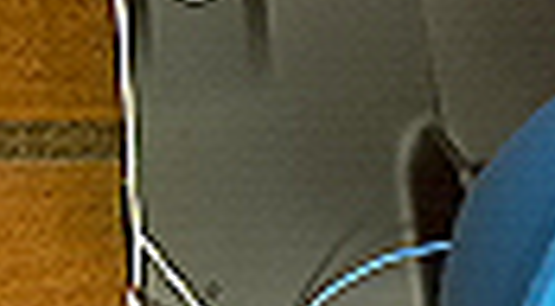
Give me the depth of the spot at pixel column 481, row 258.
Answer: 113 mm
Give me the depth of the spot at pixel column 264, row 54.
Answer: 421 mm
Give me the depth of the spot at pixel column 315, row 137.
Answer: 414 mm
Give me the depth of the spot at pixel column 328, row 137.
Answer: 415 mm
